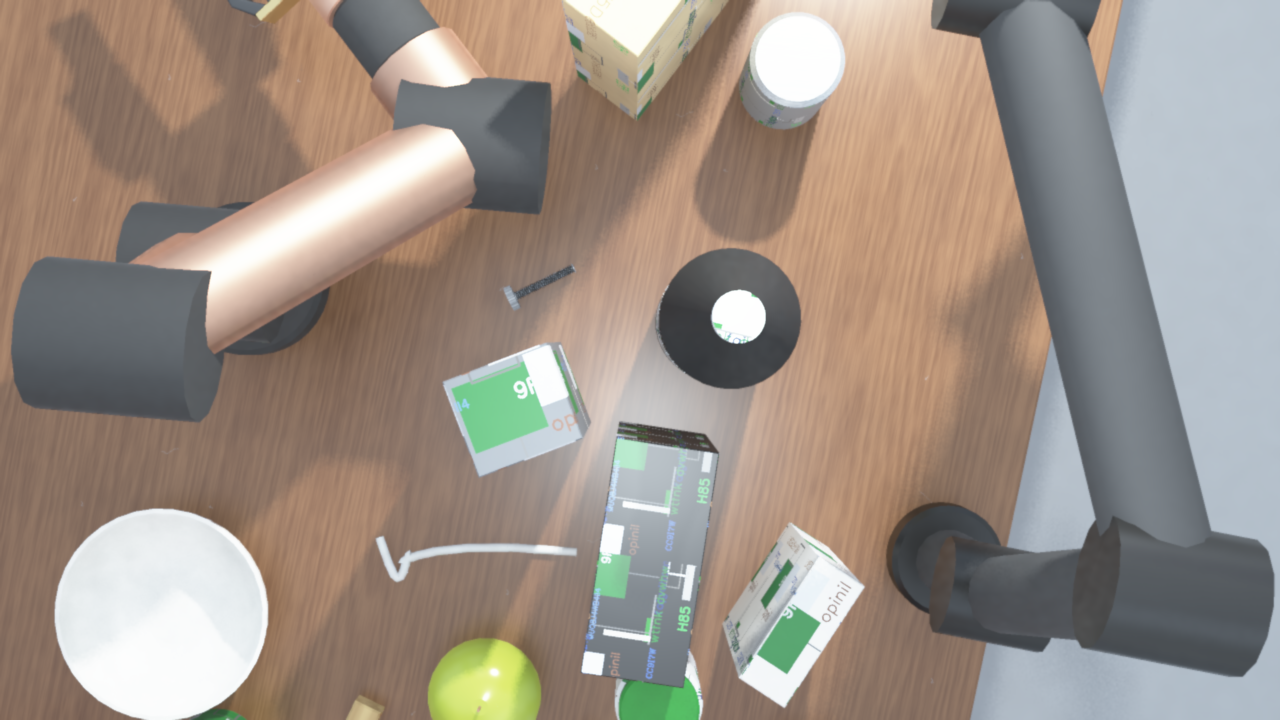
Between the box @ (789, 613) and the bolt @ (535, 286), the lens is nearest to the box.
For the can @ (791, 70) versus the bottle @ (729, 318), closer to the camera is the bottle.
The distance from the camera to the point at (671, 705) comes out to 110 centimeters.
